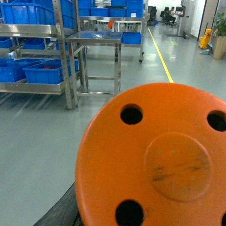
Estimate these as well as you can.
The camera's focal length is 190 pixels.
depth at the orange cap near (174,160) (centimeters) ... 6.7
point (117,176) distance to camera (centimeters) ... 6.7
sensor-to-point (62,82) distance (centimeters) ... 206.4
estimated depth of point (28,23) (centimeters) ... 170.5
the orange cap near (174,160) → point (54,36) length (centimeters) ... 196.8
